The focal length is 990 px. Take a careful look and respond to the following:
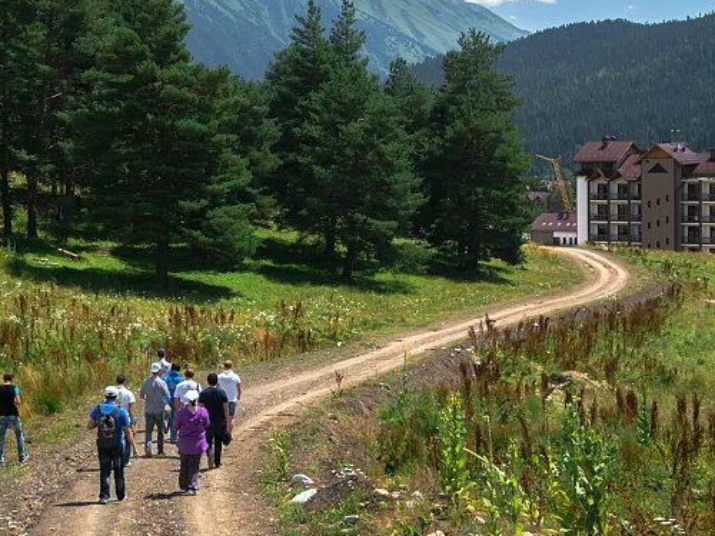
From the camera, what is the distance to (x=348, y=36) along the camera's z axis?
62.5 metres

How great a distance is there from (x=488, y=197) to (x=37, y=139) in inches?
988

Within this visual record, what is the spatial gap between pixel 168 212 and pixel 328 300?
8.26 metres

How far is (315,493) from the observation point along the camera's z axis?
46.9 feet

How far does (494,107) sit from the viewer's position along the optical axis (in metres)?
59.8

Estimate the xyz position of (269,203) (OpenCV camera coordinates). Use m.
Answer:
(-4.71, -3.43, 51.84)

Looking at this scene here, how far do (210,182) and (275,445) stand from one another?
26.0m

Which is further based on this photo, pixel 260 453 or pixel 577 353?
pixel 577 353

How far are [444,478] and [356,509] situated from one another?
132 centimetres

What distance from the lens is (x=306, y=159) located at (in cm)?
5002

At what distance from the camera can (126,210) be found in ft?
135

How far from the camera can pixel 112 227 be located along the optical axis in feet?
140

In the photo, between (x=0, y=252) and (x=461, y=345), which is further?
(x=0, y=252)

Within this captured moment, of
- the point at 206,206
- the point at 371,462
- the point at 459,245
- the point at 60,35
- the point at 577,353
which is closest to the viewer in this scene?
the point at 371,462

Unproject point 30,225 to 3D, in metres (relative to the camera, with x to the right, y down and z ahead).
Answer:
(-16.60, -2.18, 48.82)

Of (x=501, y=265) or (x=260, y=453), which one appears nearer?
(x=260, y=453)

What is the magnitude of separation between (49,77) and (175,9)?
847 cm

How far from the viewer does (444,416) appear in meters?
15.3

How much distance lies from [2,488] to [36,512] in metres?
1.69

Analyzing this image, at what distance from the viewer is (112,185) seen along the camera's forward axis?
43.0 metres

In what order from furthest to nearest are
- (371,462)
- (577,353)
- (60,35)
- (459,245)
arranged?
(459,245)
(60,35)
(577,353)
(371,462)

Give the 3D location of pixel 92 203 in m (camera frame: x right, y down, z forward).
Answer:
(-11.76, -2.85, 42.74)

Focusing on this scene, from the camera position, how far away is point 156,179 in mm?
42084
